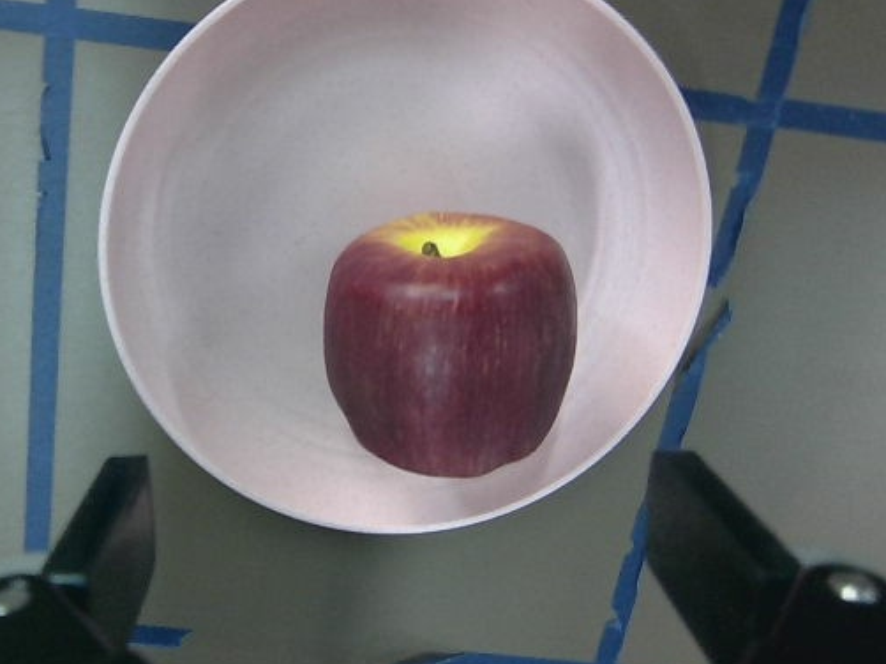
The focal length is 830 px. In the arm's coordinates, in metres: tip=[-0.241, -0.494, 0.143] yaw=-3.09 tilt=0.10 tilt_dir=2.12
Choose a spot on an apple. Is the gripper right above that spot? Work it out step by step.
Apple: at (450, 313)
Going straight down, the gripper lands at: (372, 343)
Gap right in the image ≈ 0.021 m
Gap up in the image ≈ 0.010 m
Image right, in the arm's axes = (cos(yaw), sin(yaw)) = (cos(-3.09), sin(-3.09)) = (-0.999, -0.052)
Image up, in the arm's axes = (-sin(yaw), cos(yaw)) = (0.052, -0.999)
Move = gap right × image right + gap up × image up = 0.021 × (-0.999, -0.052) + 0.010 × (0.052, -0.999) = (-0.020, -0.011) m
New position = tip + move = (-0.241, -0.494) + (-0.020, -0.011) = (-0.261, -0.505) m
Distance to move = √((-0.020)² + (-0.011)²) = 0.023 m
Lined up (within 0.02 m)? 0.023 ≥ 0.02, so no
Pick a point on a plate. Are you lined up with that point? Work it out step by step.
Plate: at (383, 80)
Going straight down, the gripper lands at: (372, 343)
Gap right in the image ≈ 0.008 m
Gap up in the image ≈ 0.067 m
Image right, in the arm's axes = (cos(yaw), sin(yaw)) = (cos(-3.09), sin(-3.09)) = (-0.999, -0.052)
Image up, in the arm's axes = (-sin(yaw), cos(yaw)) = (0.052, -0.999)
Move = gap right × image right + gap up × image up = 0.008 × (-0.999, -0.052) + 0.067 × (0.052, -0.999) = (-0.005, -0.067) m
New position = tip + move = (-0.241, -0.494) + (-0.005, -0.067) = (-0.246, -0.561) m
Distance to move = √((-0.005)² + (-0.067)²) = 0.067 m
Lined up (within 0.02 m)? 0.067 ≥ 0.02, so no
